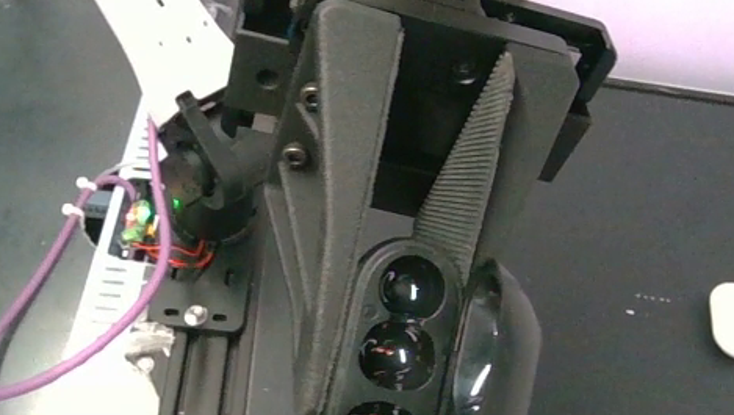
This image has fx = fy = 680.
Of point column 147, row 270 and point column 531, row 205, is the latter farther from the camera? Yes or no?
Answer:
yes
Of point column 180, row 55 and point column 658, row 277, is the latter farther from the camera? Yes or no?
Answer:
yes
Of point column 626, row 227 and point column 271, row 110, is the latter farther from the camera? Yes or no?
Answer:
no
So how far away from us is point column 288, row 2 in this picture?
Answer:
around 181 millimeters
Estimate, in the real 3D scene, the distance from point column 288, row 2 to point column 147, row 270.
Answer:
around 374 millimeters
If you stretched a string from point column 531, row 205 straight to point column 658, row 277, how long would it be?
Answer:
around 124 millimeters
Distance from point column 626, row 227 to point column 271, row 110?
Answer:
around 524 millimeters
